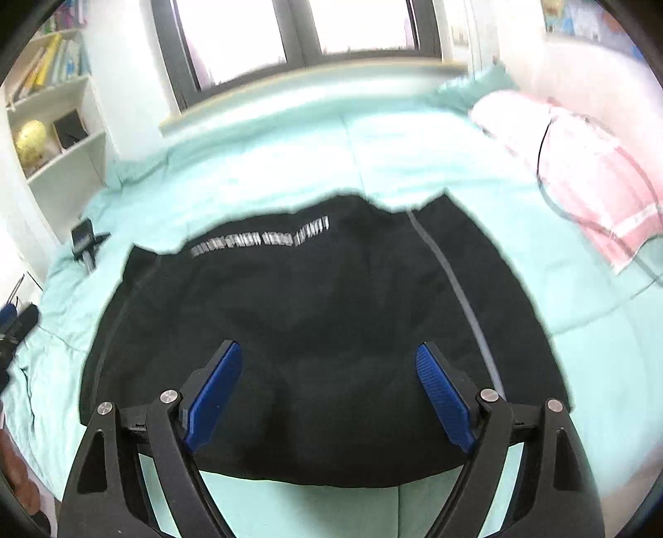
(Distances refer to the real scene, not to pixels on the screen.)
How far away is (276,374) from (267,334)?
35 mm

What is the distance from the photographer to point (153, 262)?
325 millimetres

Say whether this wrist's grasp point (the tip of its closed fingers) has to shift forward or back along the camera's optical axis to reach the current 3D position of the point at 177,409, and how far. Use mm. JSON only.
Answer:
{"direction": "back", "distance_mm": 67}

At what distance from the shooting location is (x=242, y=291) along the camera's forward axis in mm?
223

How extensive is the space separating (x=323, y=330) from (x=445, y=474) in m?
0.154

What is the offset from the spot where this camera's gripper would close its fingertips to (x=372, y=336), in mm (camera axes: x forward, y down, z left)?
(64, 11, -31)

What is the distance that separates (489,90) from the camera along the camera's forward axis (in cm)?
58.8

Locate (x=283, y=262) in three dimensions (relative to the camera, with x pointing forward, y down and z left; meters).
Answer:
(0.242, -0.013, 0.045)

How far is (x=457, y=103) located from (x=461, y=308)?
2.876 feet

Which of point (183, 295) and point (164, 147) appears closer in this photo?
point (183, 295)

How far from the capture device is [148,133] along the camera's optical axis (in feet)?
2.631

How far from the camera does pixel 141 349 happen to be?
0.663 feet

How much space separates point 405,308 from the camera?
209 millimetres

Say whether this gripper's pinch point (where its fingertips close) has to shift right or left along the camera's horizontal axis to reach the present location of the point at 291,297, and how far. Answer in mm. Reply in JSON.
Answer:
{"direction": "left", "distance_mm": 34}

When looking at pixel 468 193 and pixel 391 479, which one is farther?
pixel 468 193

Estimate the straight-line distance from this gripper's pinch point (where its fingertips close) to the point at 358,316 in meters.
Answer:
0.077

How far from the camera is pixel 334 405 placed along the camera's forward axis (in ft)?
0.521

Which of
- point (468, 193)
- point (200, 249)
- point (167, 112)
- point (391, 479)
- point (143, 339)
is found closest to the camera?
point (391, 479)

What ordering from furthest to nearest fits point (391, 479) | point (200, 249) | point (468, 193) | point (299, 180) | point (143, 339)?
point (299, 180), point (468, 193), point (200, 249), point (143, 339), point (391, 479)

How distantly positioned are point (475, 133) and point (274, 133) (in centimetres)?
71.4

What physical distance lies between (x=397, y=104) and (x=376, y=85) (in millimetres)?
114

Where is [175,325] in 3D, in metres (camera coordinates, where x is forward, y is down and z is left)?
(0.217, 0.049, 0.154)

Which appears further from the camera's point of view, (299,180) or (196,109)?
(196,109)

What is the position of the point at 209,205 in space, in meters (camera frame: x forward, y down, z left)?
(0.551, -0.170, 0.294)

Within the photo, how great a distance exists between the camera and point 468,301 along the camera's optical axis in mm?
203

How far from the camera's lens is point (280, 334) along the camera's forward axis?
192mm

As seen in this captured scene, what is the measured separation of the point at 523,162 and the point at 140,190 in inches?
51.25
